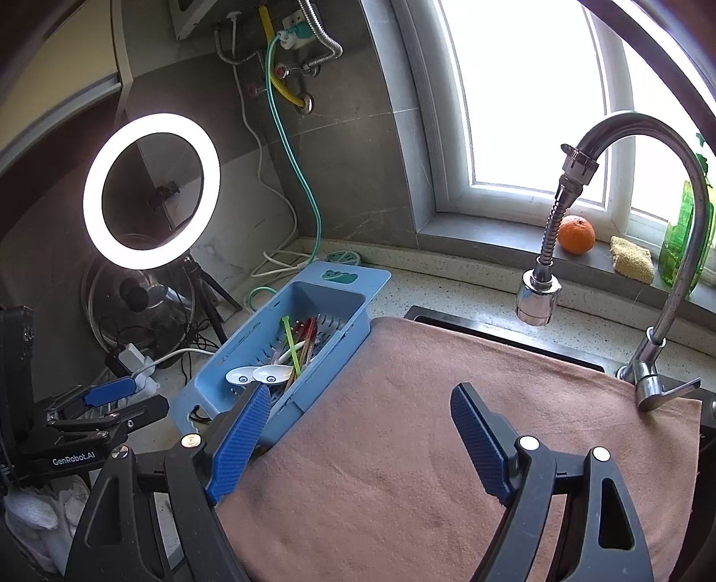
1. Estimate the camera's range to point [332, 425]. No need to be exact.
about 314 millimeters
2. Does point [305, 110] fall at a range of less than 240 millimeters from the camera? Answer yes or no.
no
3. what is distance between point [177, 165] and point [332, 425]
No need to be exact.
about 553 millimeters
4. how far between point [197, 400] and point [429, 276]
No need to be exact.
about 479 millimeters
5. Tell me which of point [466, 312] and point [392, 408] sits nearer to the lens.
point [392, 408]
6. Need to know the nearer one: point [197, 400] or point [177, 165].
point [197, 400]
